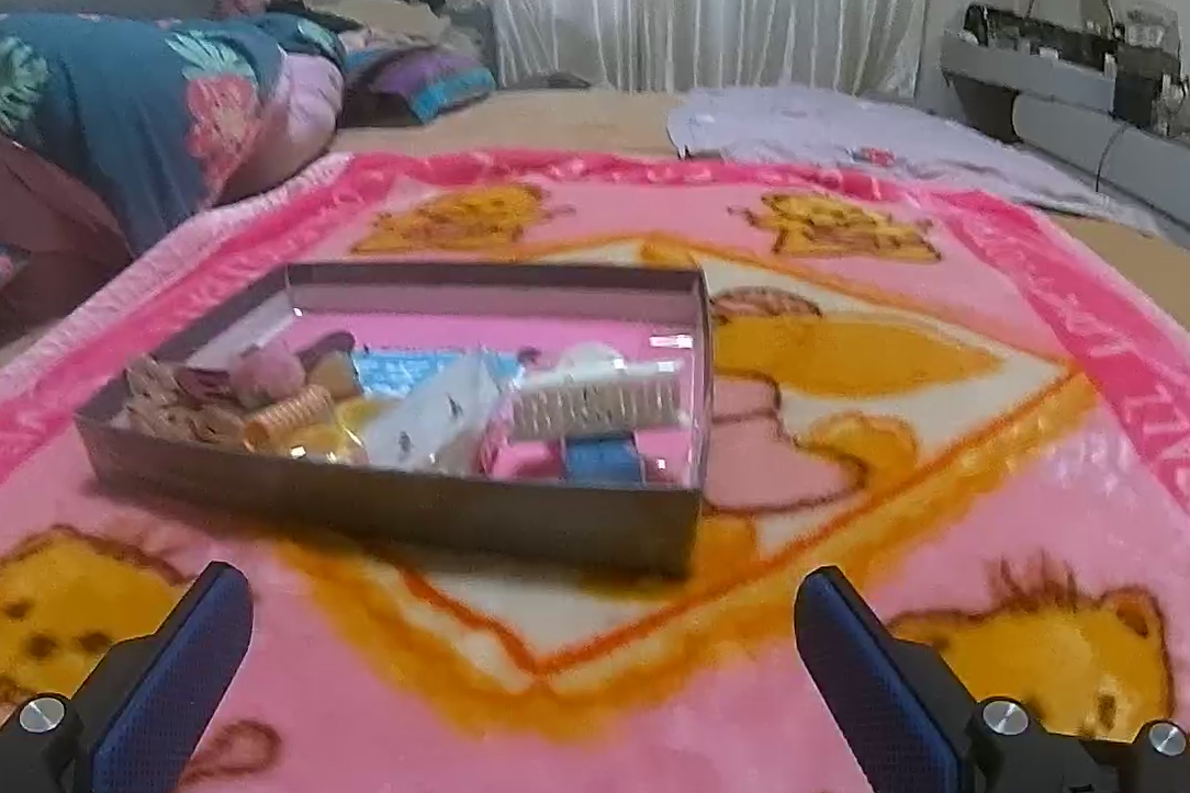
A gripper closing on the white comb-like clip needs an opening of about 2.8 centimeters.
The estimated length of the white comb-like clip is 6.6 centimeters.
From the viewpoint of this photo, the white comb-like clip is 26.1 centimeters away.
